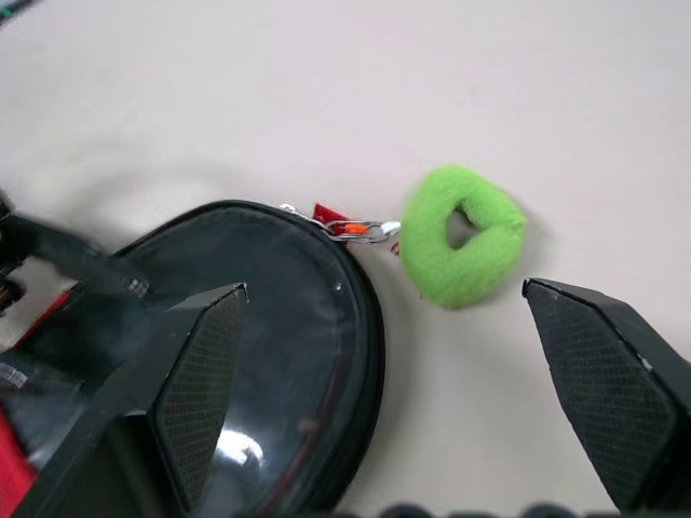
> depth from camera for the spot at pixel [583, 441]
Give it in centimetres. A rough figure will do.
8
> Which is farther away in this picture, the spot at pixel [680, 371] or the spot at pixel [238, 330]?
spot at pixel [238, 330]
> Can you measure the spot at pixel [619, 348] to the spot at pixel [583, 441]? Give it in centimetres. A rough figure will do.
2
